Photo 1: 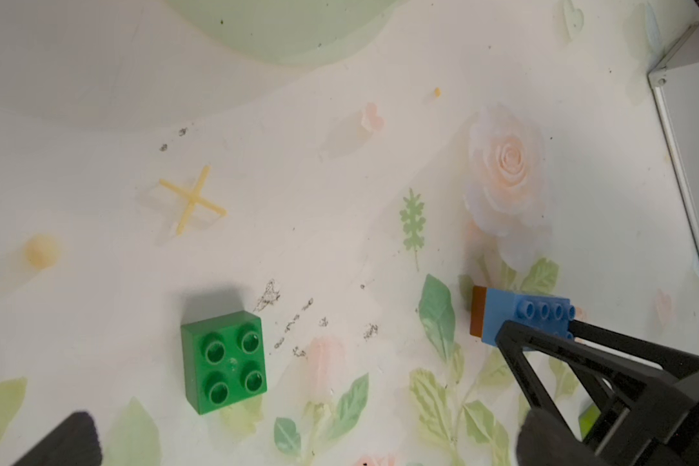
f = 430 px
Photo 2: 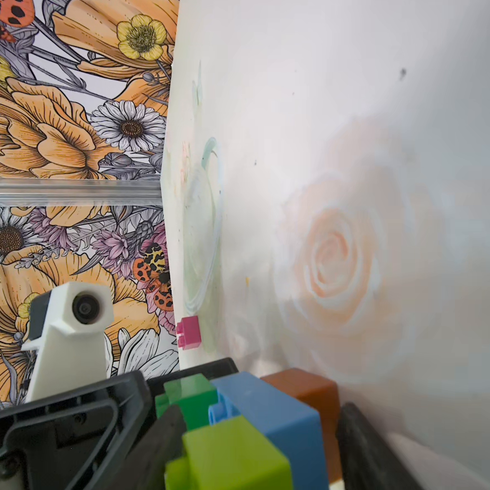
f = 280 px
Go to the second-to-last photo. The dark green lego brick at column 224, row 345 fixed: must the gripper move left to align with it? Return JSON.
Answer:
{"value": true}
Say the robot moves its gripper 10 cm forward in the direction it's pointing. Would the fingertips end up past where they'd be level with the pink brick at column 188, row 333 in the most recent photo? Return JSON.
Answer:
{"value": false}
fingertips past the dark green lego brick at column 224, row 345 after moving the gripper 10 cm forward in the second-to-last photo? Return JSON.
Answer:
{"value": true}
